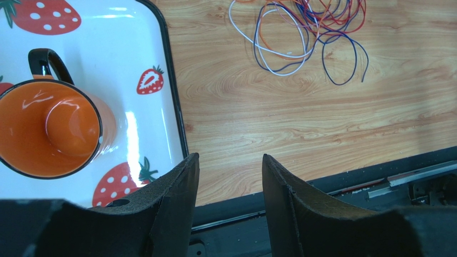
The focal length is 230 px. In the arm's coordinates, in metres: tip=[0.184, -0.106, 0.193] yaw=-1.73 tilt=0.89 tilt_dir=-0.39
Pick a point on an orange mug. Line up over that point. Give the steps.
Orange mug: pixel (58, 124)
Where the gripper would land: (194, 141)
Error right in the picture ≈ -0.163 m
Error up in the picture ≈ 0.021 m
Picture right, in the arm's axes = (cos(yaw), sin(yaw)) = (cos(-1.73), sin(-1.73)) = (-0.159, -0.987)
Picture up, in the arm's axes = (-sin(yaw), cos(yaw)) = (0.987, -0.159)
Move = error right × picture right + error up × picture up = -0.163 × (-0.159, -0.987) + 0.021 × (0.987, -0.159) = (0.047, 0.158) m
Target = tip + move = (0.184, -0.106) + (0.047, 0.158) = (0.231, 0.052) m
Length of the move = √(0.047² + 0.158²) = 0.165 m
Lined up before the move (within 0.02 m)? 0.165 ≥ 0.02, so no
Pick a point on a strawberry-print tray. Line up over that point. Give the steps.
Strawberry-print tray: pixel (105, 34)
Where the gripper would land: (194, 141)
Error right in the picture ≈ -0.114 m
Error up in the picture ≈ 0.136 m
Picture right, in the arm's axes = (cos(yaw), sin(yaw)) = (cos(-1.73), sin(-1.73)) = (-0.159, -0.987)
Picture up, in the arm's axes = (-sin(yaw), cos(yaw)) = (0.987, -0.159)
Move = error right × picture right + error up × picture up = -0.114 × (-0.159, -0.987) + 0.136 × (0.987, -0.159) = (0.152, 0.091) m
Target = tip + move = (0.184, -0.106) + (0.152, 0.091) = (0.336, -0.015) m
Length of the move = √(0.152² + 0.091²) = 0.177 m
Lined up before the move (within 0.02 m)? 0.177 ≥ 0.02, so no
